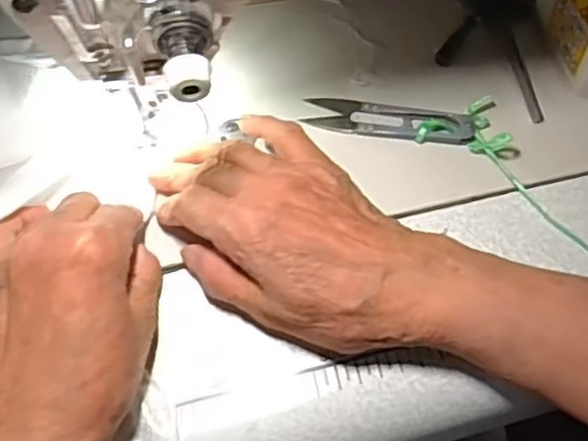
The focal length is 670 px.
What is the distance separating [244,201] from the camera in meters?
0.309

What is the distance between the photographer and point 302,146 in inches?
13.65

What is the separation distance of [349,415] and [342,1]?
0.850 ft

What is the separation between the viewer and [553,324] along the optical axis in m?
0.287

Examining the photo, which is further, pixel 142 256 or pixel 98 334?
pixel 142 256

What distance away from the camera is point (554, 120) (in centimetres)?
38.3

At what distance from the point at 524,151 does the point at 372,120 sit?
9.0 centimetres

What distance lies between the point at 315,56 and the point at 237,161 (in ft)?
0.373

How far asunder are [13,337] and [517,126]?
0.276 meters

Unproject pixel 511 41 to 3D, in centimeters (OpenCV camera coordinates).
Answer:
(13.7, -11.2, 40.1)

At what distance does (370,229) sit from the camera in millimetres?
312

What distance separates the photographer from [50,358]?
0.910 feet

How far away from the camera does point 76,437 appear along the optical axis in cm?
27.8

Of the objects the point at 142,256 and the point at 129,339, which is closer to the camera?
the point at 129,339

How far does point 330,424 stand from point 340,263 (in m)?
0.075

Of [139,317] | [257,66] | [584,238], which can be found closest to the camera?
[139,317]

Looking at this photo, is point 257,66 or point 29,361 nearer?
point 29,361

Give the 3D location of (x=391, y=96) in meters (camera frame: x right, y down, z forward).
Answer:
(0.059, -0.074, 0.395)

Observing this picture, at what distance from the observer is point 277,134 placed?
0.351 metres

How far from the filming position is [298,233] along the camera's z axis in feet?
0.999

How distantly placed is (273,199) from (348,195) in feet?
0.134

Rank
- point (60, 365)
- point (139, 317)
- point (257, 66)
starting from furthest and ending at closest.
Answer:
1. point (257, 66)
2. point (139, 317)
3. point (60, 365)

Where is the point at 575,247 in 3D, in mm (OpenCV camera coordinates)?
(149, 15, 346)
